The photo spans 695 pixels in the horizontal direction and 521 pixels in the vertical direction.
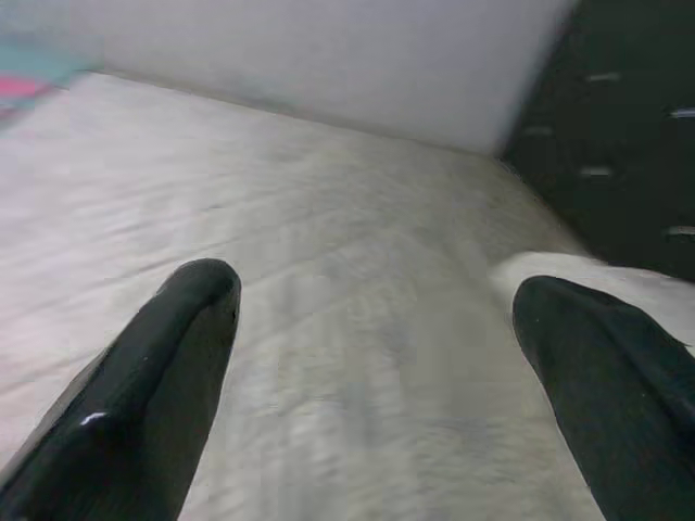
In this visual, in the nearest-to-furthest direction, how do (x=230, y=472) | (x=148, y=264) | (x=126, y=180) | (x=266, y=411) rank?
1. (x=230, y=472)
2. (x=266, y=411)
3. (x=148, y=264)
4. (x=126, y=180)

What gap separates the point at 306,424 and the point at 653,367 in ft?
1.464

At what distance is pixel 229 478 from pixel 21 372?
23.4 cm

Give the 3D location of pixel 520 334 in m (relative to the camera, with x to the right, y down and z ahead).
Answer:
(0.038, 0.017, 0.099)

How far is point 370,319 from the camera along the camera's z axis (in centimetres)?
63.2

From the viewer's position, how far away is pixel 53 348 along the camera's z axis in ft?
1.519

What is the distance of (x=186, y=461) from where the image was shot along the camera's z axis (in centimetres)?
7.4

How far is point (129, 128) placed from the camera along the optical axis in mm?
906

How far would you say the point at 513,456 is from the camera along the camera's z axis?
50.8 centimetres

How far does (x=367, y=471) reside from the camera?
1.457 ft

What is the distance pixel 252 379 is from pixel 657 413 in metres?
0.477

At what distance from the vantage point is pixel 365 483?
17.10 inches

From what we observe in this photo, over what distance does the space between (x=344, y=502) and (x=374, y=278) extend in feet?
1.194

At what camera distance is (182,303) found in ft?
0.252

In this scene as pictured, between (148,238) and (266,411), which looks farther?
(148,238)

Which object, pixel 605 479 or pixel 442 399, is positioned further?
pixel 442 399

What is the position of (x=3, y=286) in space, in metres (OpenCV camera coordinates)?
(-0.406, 0.030, 0.512)

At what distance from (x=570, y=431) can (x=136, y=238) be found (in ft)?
2.183

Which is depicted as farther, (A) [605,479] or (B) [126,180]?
(B) [126,180]

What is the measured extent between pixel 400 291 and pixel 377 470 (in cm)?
31.1

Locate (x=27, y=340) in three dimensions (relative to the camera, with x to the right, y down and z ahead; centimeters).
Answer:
(-34.2, 8.5, 46.3)

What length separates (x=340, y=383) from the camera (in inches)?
20.70

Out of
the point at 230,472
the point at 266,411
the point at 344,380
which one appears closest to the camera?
the point at 230,472
